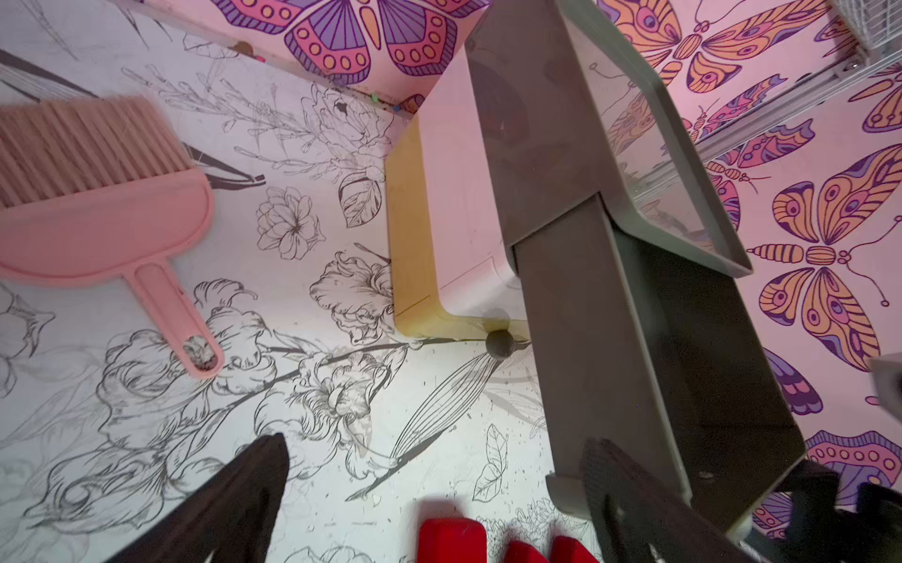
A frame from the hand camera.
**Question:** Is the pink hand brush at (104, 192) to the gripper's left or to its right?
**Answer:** left

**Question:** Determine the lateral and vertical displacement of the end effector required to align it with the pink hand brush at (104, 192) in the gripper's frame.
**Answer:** left 21.1 centimeters, then up 4.2 centimeters

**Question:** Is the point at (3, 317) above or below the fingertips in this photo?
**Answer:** above

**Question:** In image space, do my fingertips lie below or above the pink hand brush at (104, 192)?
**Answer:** below

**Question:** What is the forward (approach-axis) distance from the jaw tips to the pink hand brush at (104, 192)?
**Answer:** about 14.0 centimeters

